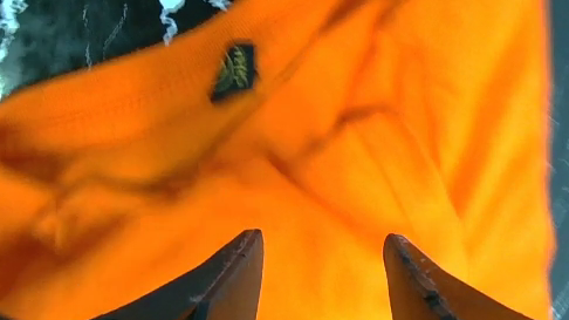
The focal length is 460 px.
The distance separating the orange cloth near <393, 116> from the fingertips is 62 mm.
